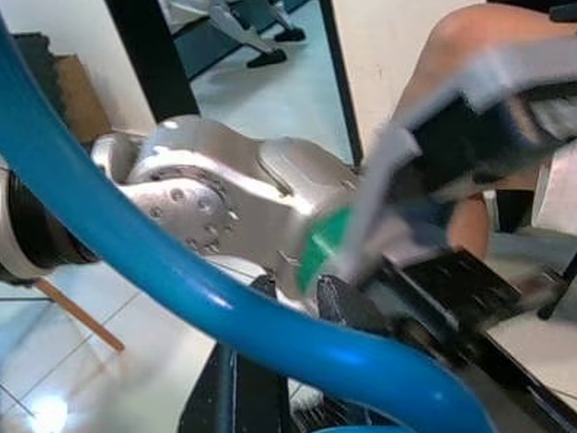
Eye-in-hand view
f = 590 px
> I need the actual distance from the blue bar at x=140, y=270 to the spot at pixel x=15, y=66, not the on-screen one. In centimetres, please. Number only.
2.2
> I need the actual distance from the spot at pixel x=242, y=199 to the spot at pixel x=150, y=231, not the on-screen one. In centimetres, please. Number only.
18.4
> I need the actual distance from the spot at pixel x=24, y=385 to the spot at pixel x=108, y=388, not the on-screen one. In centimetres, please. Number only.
23.5
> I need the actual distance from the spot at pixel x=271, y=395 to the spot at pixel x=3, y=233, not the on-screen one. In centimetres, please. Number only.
21.3
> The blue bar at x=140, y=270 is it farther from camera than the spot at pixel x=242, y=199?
No.
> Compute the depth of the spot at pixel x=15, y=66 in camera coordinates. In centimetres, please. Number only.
5.1
